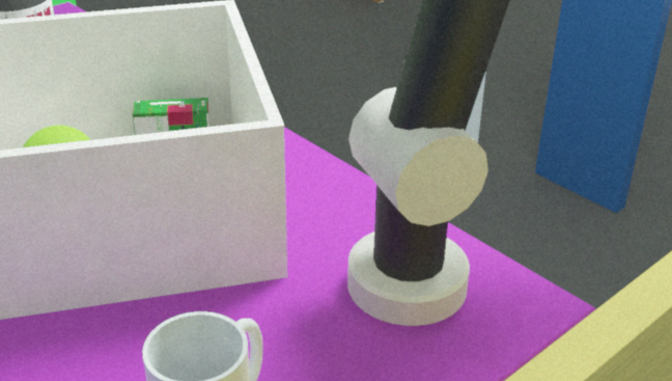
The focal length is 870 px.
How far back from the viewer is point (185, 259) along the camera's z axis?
0.812 m

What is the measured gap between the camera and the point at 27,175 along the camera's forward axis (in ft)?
2.380

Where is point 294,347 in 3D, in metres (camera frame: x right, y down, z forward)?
(-0.037, 0.138, 0.774)

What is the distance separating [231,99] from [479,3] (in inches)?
17.70

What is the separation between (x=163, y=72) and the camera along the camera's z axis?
1.016 metres

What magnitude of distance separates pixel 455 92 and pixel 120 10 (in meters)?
0.451

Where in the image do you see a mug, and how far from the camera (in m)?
[202, 359], 0.662 m

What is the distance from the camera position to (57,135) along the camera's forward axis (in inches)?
34.11

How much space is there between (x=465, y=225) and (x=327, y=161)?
1.501 meters

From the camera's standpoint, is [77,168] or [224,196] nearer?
[77,168]

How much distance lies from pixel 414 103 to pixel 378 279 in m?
0.178

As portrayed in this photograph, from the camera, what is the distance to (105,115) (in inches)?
40.47

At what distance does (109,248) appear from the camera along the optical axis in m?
0.785

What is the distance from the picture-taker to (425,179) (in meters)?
0.715

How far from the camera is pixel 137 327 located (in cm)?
79.2

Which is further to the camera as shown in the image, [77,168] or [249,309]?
[249,309]

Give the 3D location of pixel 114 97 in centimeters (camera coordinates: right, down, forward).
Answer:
(-26.0, -10.9, 101.8)
